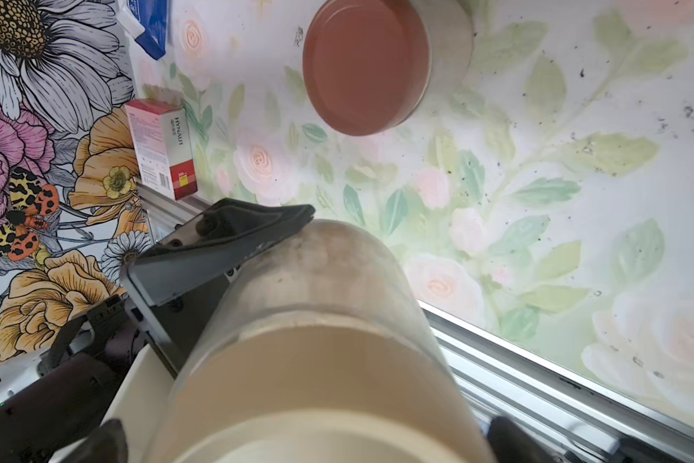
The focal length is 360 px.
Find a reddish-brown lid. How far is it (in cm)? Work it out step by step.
Pixel: (367, 48)
Opposite edges: (303, 61), (429, 61)
Apparent span = 429 - 303 = 126 px
True span ≈ 8.2 cm
Depth = focal length * true span / apparent span = 360 * 8.2 / 126 = 23.4 cm
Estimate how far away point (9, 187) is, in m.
0.57
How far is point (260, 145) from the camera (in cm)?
47.9
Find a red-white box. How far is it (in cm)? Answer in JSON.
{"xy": [158, 126], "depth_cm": 53.1}
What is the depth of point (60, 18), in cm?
55.5
